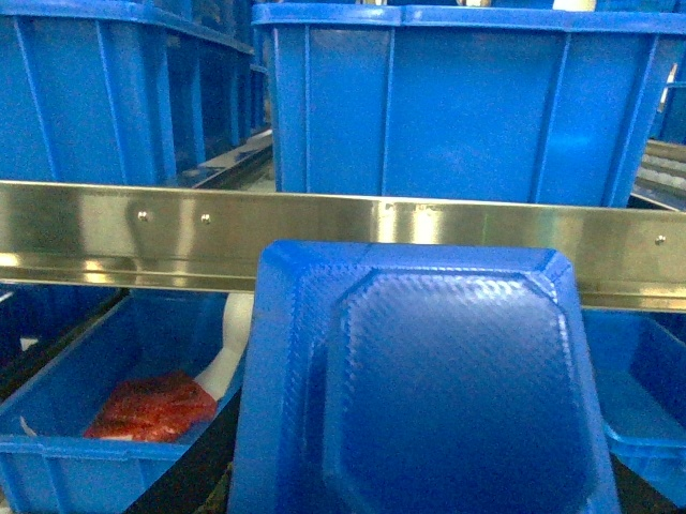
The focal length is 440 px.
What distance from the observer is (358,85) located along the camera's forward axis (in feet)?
1.116

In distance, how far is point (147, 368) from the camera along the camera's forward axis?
1044 mm

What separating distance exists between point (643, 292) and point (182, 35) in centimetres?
50.3

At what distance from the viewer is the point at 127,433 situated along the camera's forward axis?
82.0 cm

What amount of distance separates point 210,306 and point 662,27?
953 millimetres

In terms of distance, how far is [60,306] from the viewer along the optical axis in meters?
1.134

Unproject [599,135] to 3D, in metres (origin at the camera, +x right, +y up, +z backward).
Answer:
(0.205, 0.110, -0.359)

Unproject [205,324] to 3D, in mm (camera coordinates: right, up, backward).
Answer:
(-358, -140, -1048)

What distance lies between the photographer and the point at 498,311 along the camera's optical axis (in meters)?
0.064

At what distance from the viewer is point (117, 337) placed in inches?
38.17

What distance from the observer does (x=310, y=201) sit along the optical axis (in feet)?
1.166

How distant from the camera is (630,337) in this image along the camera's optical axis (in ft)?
3.339

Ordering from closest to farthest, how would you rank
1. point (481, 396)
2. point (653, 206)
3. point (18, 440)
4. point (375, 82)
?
point (481, 396) < point (375, 82) < point (653, 206) < point (18, 440)

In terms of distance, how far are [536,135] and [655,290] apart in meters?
0.190

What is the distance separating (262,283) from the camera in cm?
6.7

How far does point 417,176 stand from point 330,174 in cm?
7.5

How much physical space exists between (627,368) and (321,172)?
39.87 inches

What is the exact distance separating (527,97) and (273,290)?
34.5cm

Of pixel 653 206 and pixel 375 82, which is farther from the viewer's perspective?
pixel 653 206

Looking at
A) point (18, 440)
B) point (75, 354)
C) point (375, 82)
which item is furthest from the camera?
point (75, 354)

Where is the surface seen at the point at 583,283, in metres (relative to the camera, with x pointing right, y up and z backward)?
(0.208, -0.014, -0.391)

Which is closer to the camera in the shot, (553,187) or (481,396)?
(481,396)

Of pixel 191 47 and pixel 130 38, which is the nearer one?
pixel 130 38
